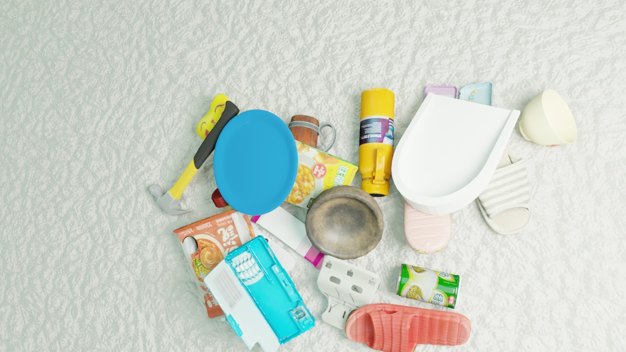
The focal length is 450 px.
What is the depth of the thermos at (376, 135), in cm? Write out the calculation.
Edge pixels: (378, 88), (375, 196)
Physical size parallel to the image plane: about 23.8 cm
Apparent size = sqrt((378 - 375)^2 + (196 - 88)^2) = 108 px
Distance from the camera = focal length * physical size / apparent size = 450 * 23.8 / 108 = 99.2 cm
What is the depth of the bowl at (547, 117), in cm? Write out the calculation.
Edge pixels: (518, 124), (576, 124)
Physical size parallel to the image plane: about 11.7 cm
Apparent size = 576 - 518 = 58 px
Distance from the camera = focal length * physical size / apparent size = 450 * 11.7 / 58 = 90.8 cm
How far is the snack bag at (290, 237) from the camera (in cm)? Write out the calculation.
Edge pixels: (255, 215), (321, 264)
Physical size parallel to the image plane: about 18.8 cm
Apparent size = sqrt((321 - 255)^2 + (264 - 215)^2) = 82 px
Distance from the camera = focal length * physical size / apparent size = 450 * 18.8 / 82 = 103.2 cm
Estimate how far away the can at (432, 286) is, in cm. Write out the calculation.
Edge pixels: (398, 279), (458, 292)
Physical size parallel to the image plane: about 12.3 cm
Apparent size = sqrt((458 - 398)^2 + (292 - 279)^2) = 61 px
Distance from the camera = focal length * physical size / apparent size = 450 * 12.3 / 61 = 90.7 cm
